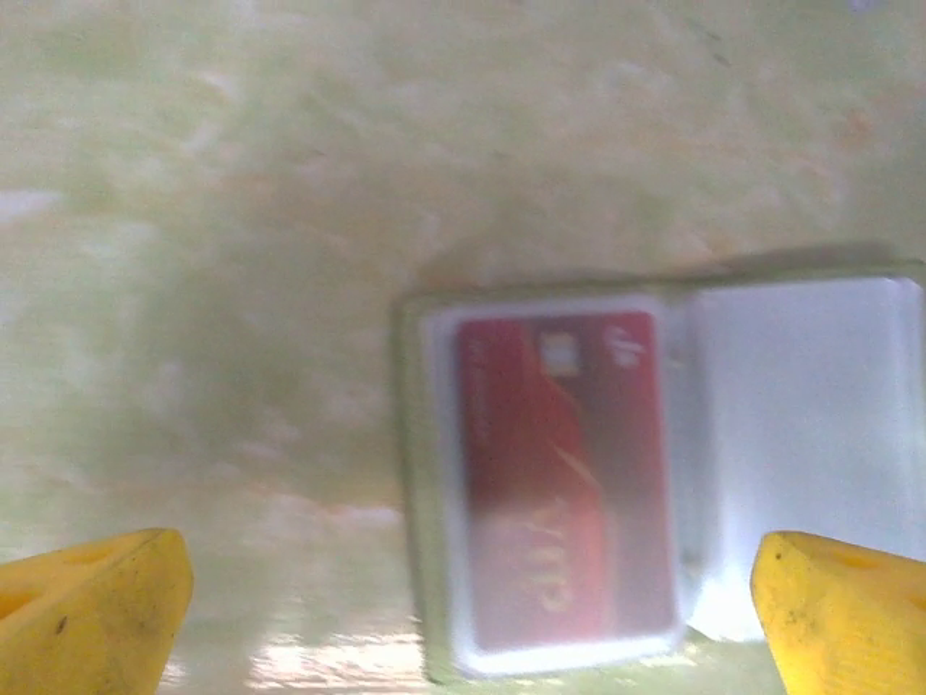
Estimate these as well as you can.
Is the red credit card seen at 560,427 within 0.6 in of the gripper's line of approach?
No
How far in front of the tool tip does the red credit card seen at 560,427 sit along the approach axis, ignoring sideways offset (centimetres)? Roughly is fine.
About 5 cm along the axis.
